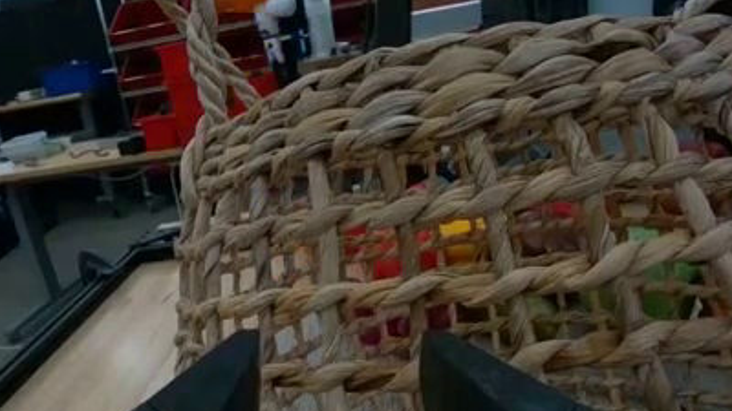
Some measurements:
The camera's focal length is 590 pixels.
[INFO] measured fingertip distance to the basket at (624, 265): 2.5 in
